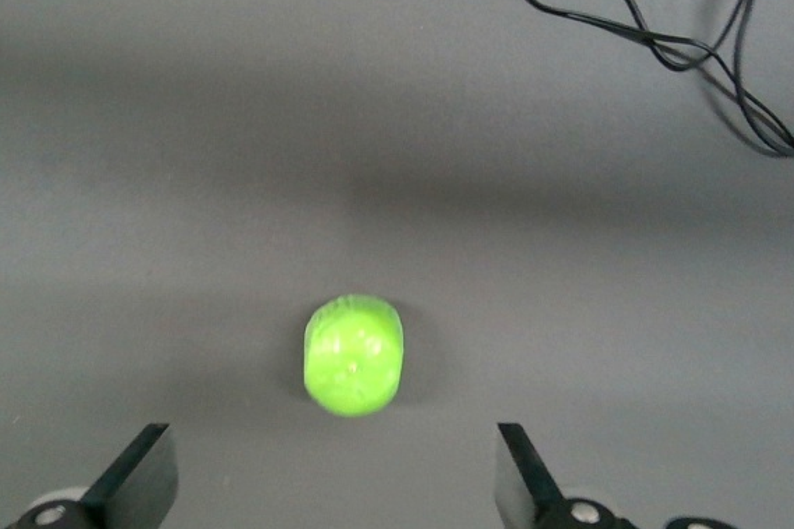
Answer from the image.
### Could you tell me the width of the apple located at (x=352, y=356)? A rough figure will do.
About 6 cm.

